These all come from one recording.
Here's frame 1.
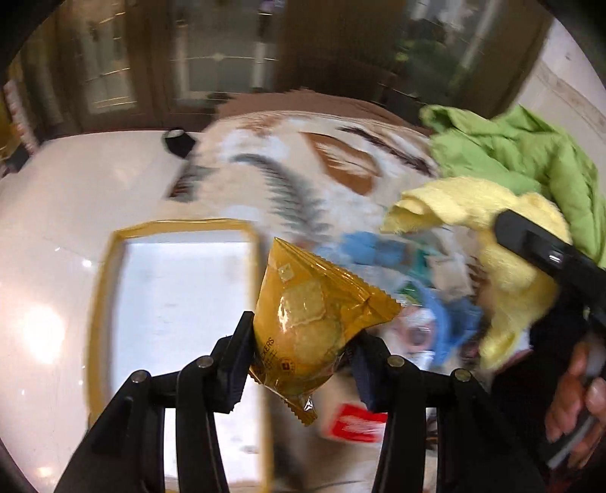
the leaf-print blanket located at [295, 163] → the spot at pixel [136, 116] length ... 1256 millimeters
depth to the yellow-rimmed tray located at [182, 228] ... 232 millimeters
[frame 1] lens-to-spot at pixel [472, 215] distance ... 123 millimeters
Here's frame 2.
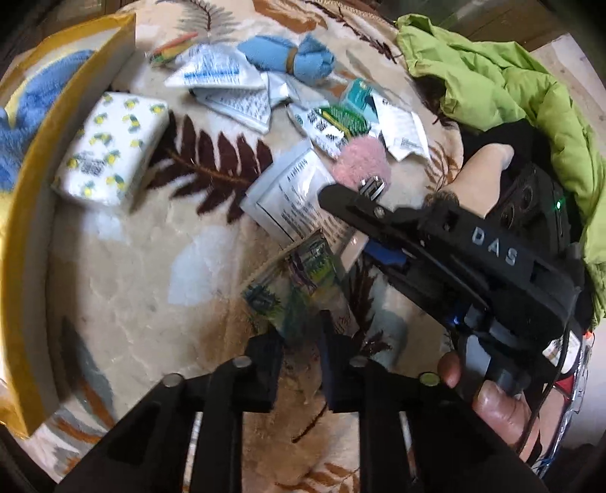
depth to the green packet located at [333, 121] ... 156 millimeters
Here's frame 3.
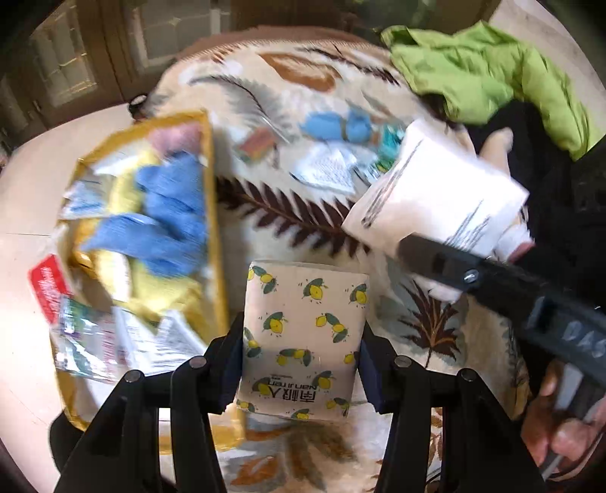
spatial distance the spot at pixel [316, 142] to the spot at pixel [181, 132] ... 160 millimeters
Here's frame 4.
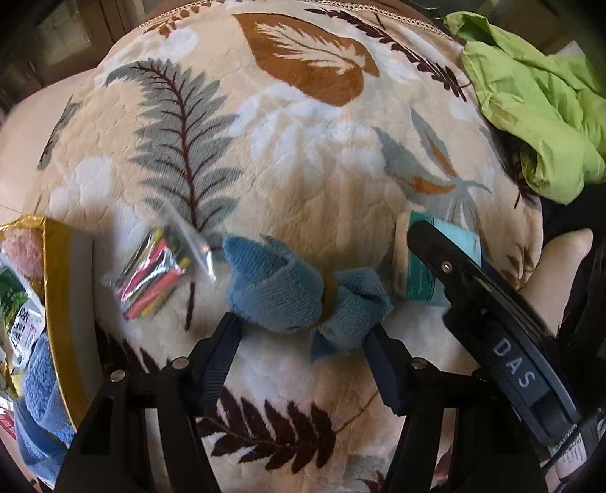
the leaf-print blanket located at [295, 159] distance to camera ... 129 millimeters
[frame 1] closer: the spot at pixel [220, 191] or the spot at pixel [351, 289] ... the spot at pixel [351, 289]
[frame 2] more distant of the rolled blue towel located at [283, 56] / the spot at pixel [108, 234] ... the rolled blue towel located at [283, 56]
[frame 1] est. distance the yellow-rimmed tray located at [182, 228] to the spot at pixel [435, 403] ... 261 millimeters
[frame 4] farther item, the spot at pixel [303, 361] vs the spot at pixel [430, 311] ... the spot at pixel [430, 311]
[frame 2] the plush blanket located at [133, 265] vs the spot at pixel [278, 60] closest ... the plush blanket located at [133, 265]
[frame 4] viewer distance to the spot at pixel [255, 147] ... 126 millimeters
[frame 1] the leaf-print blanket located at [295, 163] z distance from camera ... 347 millimeters
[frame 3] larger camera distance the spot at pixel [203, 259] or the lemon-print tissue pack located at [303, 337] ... the spot at pixel [203, 259]
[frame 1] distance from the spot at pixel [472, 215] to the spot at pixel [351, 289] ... 104 millimeters
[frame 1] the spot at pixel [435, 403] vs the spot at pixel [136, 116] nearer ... the spot at pixel [435, 403]
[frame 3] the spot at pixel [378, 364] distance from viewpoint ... 74 millimeters
